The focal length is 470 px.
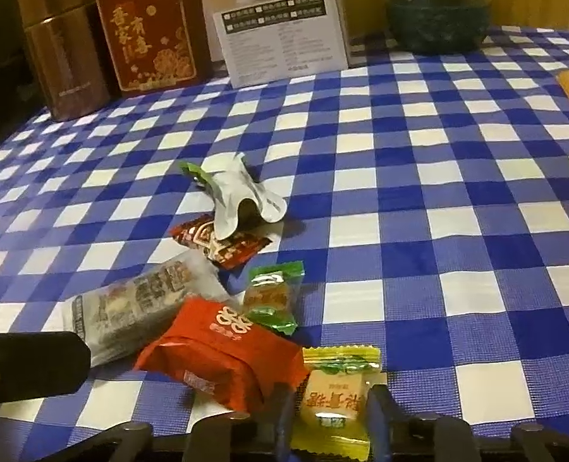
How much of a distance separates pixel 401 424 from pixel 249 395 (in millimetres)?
85

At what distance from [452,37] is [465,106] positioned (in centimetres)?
15.4

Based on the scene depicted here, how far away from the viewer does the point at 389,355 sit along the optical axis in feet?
0.601

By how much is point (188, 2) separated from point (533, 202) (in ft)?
1.455

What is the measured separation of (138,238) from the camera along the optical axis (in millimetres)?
300

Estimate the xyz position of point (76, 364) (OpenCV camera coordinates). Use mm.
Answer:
(-64, 39, 131)

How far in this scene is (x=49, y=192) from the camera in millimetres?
390

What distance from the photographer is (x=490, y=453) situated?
75mm

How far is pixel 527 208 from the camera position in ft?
0.802

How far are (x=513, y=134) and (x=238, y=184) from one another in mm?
203

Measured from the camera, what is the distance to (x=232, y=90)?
507mm

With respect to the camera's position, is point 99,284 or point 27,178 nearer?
point 99,284

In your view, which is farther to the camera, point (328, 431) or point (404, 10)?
point (404, 10)

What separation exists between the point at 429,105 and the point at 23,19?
1.633 ft

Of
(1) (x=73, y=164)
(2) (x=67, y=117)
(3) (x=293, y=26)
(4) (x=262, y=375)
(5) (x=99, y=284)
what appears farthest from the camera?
(2) (x=67, y=117)

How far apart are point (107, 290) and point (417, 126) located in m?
0.252

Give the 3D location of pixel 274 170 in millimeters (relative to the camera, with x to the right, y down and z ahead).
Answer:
(-8, -43, 334)

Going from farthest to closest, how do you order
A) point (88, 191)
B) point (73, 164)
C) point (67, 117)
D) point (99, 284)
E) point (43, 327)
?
point (67, 117) > point (73, 164) > point (88, 191) > point (99, 284) > point (43, 327)

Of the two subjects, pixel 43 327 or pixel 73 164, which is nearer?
pixel 43 327

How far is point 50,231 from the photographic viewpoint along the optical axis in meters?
0.333

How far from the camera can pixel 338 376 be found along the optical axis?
0.145 meters

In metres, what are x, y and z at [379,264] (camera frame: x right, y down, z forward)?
(0.047, 0.016, 0.231)

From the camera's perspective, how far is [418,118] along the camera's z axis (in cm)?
36.2
